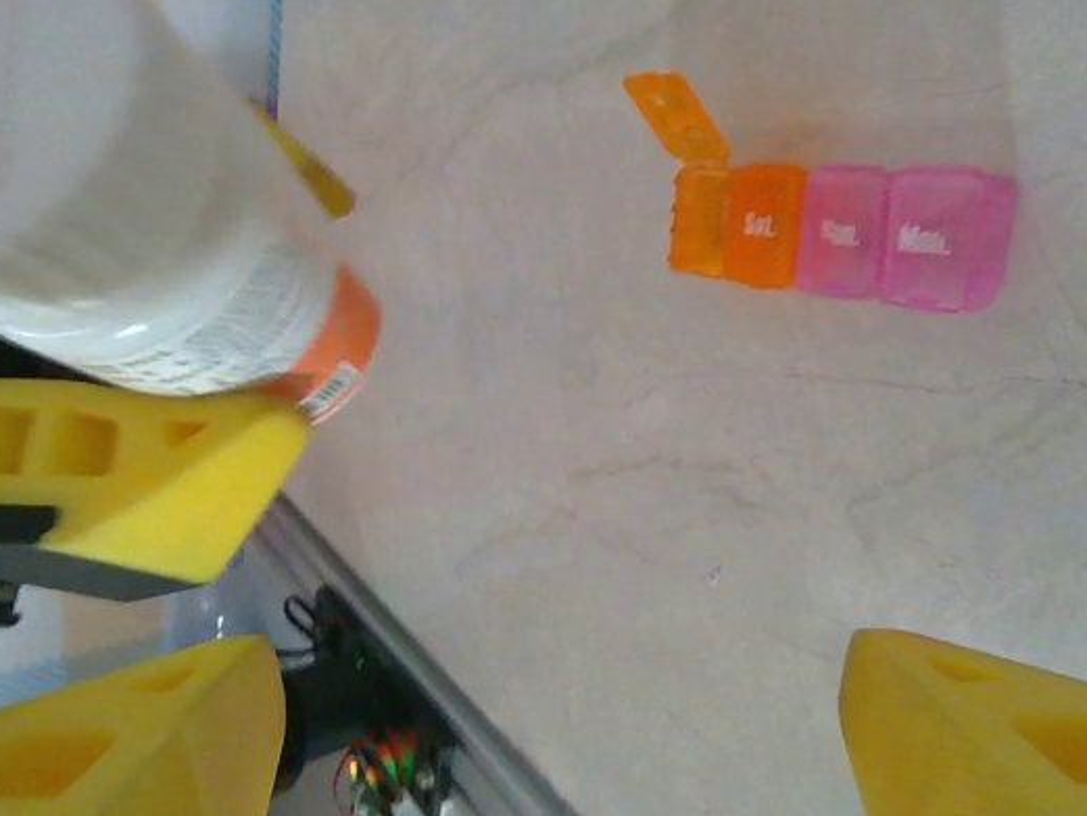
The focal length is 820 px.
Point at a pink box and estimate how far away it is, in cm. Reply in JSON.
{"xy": [950, 213], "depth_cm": 22.2}
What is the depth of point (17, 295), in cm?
8.7
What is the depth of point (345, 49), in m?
0.57
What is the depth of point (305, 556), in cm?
68.4
